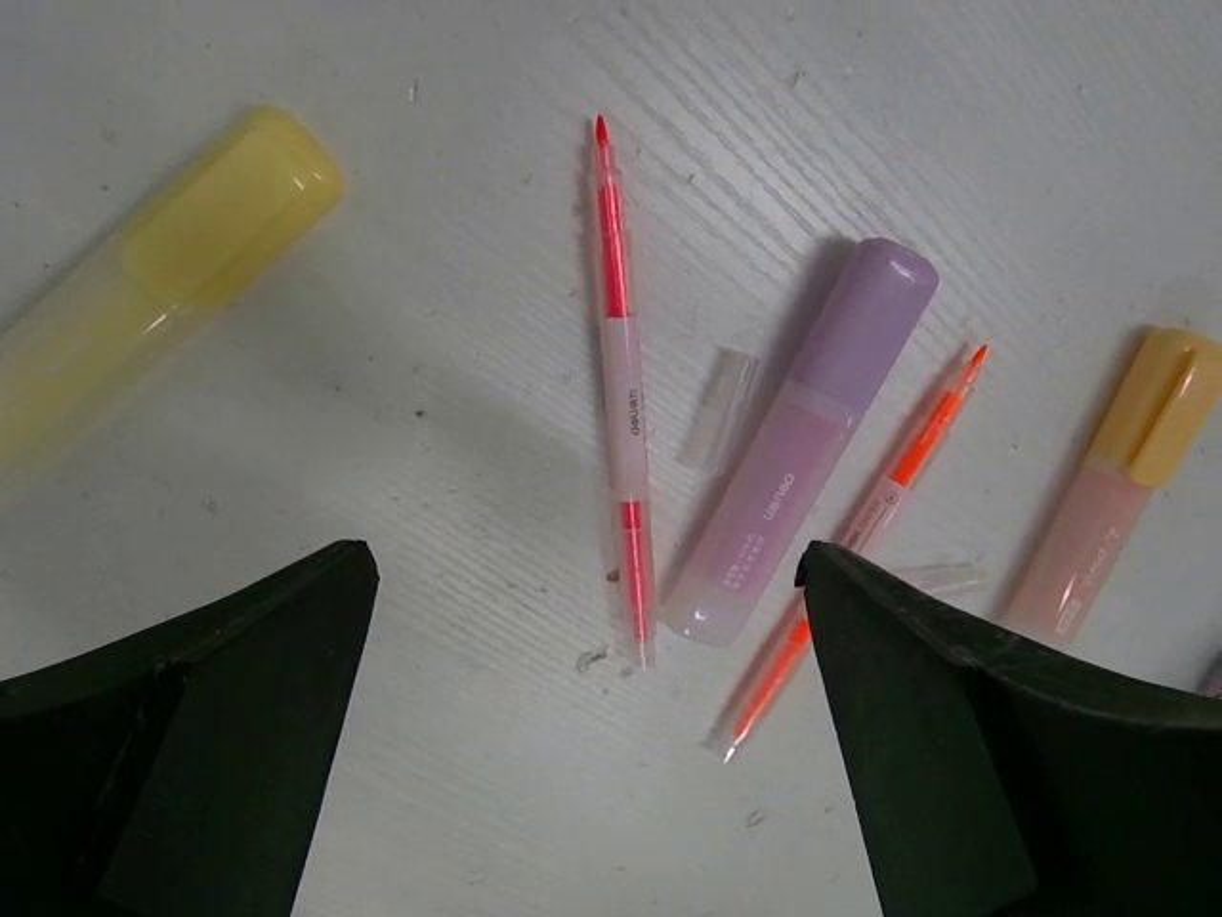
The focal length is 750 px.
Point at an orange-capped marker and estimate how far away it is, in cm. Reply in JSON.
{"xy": [1117, 478], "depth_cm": 22.0}
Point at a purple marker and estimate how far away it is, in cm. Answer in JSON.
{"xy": [802, 469], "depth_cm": 19.7}
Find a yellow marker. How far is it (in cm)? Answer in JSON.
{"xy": [153, 268], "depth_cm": 15.1}
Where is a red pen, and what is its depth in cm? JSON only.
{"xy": [615, 383], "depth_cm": 19.3}
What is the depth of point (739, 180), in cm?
18.3
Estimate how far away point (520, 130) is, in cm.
17.0
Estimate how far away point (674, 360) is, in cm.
19.5
